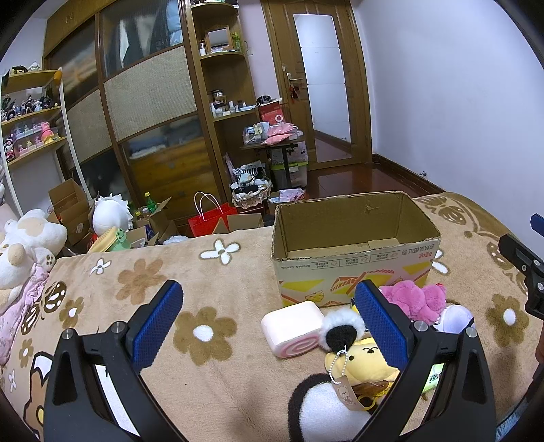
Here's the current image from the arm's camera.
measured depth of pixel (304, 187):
173 cm
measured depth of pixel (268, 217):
126 cm
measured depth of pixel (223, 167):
133 cm
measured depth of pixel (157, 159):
131 cm
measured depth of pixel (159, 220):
111 cm
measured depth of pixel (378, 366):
17 cm
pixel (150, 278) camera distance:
42 cm
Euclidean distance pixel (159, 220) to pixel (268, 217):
66 cm
